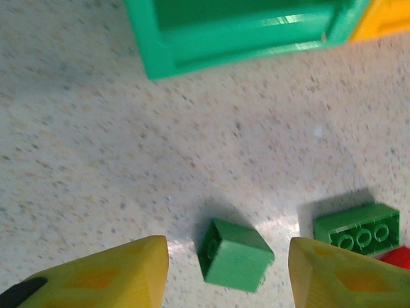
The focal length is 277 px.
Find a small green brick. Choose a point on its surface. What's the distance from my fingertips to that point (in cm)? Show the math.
Where the fingertips would meet: pixel (227, 251), depth ~ 9.3 cm
Small green brick: pixel (234, 255), depth ~ 17.5 cm
Forward = object depth - fingertip depth = 17.5 - 9.3 = 8.2 cm
Right of the fingertips ~ 0.6 cm
Down from the fingertips ~ 3.3 cm
Straight-line distance = sqrt(forward**2 + right**2 + down**2) = sqrt(8.2**2 + 0.6**2 + 3.3**2) = 8.9 cm
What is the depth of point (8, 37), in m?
0.152
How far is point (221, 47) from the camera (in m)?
0.144
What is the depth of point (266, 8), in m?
0.179
